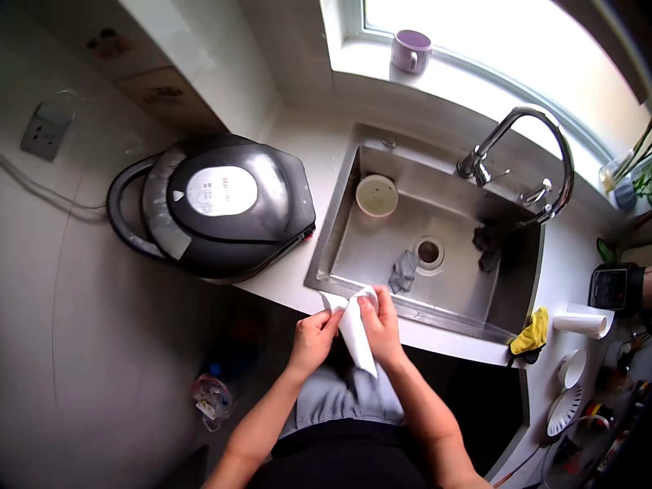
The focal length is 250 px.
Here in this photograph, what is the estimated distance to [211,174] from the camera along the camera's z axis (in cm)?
41.1

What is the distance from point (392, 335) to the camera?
364 millimetres

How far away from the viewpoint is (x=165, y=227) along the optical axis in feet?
1.185

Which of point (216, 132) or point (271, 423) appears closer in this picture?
point (271, 423)

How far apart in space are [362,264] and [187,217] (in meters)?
0.568

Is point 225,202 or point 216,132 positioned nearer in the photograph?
point 225,202

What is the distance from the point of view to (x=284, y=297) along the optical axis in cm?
57.1

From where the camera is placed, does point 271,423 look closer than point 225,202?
Yes

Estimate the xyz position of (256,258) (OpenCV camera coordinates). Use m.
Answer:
(-0.134, 0.027, 0.472)

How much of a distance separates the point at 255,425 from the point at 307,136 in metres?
0.673

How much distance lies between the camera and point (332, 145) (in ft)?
2.061

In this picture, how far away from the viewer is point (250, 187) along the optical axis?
17.29 inches

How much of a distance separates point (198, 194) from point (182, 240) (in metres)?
0.086

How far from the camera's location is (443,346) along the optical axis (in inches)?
20.34

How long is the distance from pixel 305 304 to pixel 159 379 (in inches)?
29.95

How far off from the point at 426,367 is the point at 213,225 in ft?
6.273

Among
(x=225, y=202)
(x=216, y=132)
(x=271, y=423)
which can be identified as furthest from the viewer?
(x=216, y=132)

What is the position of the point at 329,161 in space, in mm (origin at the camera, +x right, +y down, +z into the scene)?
(12, -215, 626)

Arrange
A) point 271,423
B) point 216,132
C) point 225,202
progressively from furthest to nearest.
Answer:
point 216,132 > point 225,202 > point 271,423

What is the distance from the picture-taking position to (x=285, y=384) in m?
0.345

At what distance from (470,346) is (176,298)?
0.886 metres

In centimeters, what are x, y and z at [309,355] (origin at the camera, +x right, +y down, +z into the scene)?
(-2.2, 17.0, 35.9)

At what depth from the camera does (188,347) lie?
880 mm
